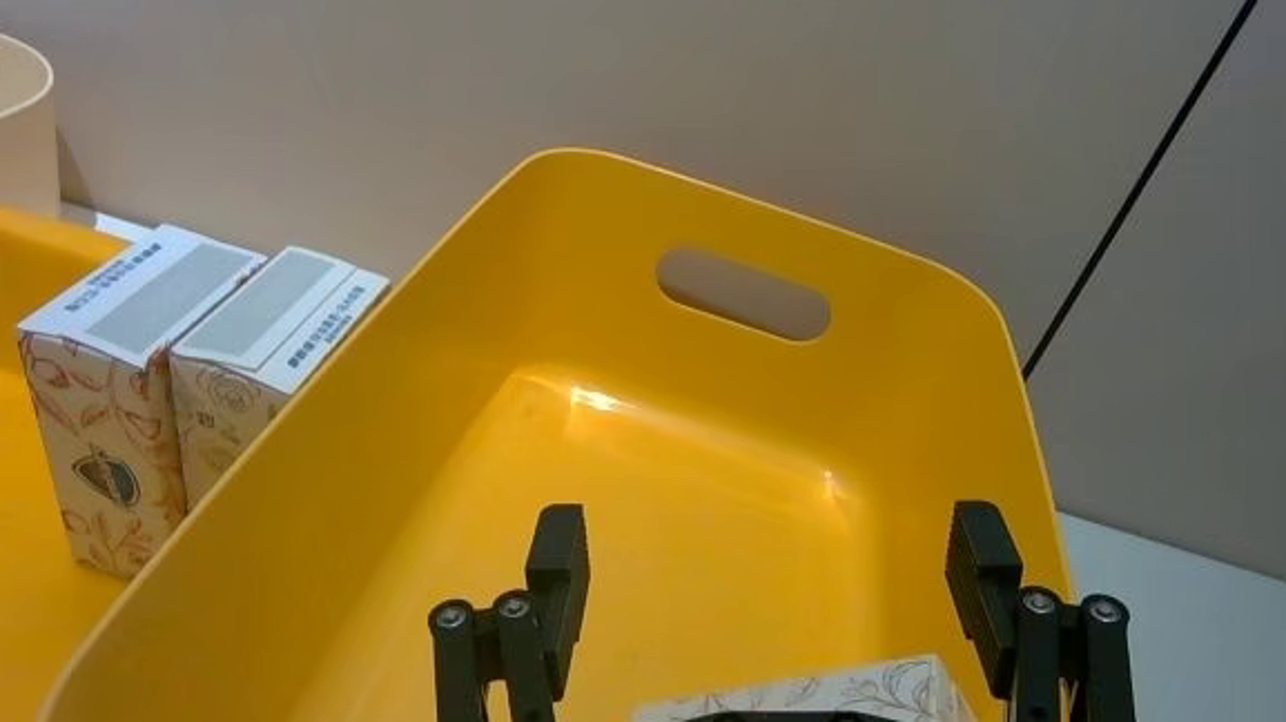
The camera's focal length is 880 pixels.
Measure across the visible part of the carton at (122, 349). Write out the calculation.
Real size ~ 10.0 cm
Opposite edges: (67, 533), (160, 226)
Size in the image = sqrt((160 - 67)**2 + (533 - 226)**2) = 321 px
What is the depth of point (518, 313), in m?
0.386
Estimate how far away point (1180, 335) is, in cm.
39.0
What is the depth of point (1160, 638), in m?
0.404
